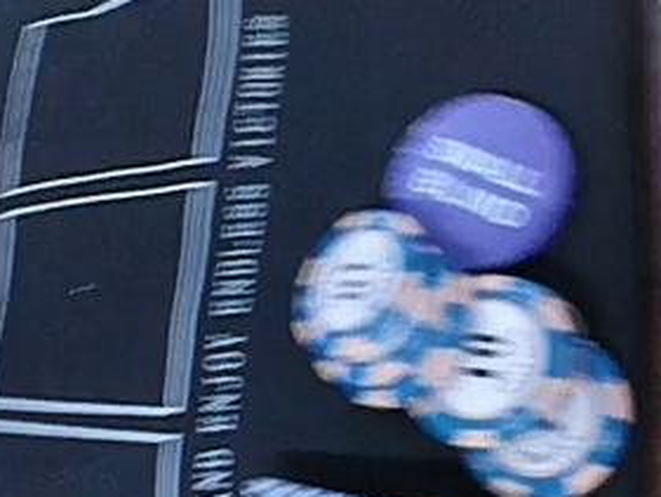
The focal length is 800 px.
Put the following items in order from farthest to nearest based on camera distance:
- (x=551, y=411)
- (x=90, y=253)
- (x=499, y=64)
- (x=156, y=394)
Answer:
(x=90, y=253)
(x=156, y=394)
(x=499, y=64)
(x=551, y=411)

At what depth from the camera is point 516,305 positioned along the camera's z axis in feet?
0.573

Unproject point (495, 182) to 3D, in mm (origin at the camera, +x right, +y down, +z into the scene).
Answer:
(40, -17, 195)

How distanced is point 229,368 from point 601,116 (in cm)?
12.1

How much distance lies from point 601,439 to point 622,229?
0.166ft

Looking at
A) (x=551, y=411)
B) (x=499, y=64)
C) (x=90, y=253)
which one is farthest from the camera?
(x=90, y=253)

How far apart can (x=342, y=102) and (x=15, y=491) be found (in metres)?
0.166

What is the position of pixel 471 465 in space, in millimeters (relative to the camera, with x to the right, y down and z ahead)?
(32, 50, 179)

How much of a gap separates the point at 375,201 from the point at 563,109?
0.056 metres

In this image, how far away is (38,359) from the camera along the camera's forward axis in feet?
0.859

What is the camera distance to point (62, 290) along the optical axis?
26.5cm

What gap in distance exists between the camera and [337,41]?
0.239 meters

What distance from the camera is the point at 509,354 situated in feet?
0.561

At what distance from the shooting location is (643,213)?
18.1cm

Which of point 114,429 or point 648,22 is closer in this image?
point 648,22

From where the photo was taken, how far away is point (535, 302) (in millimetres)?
173

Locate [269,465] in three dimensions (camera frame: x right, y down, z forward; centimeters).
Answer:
(-1.7, 5.7, 20.7)

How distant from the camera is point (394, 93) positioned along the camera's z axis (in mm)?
224

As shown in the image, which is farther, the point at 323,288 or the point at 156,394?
the point at 156,394

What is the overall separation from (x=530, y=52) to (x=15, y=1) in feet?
0.764

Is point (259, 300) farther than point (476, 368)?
Yes

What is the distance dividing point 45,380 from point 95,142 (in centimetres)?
8.3

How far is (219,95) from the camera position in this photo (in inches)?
10.05
